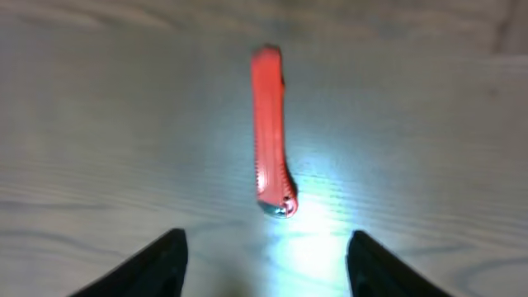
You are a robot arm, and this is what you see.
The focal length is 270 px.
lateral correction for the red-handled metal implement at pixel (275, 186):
right
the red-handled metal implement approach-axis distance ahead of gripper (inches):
5.2
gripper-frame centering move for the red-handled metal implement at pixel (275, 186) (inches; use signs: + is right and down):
0.4, 2.5
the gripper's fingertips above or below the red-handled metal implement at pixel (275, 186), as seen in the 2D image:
below
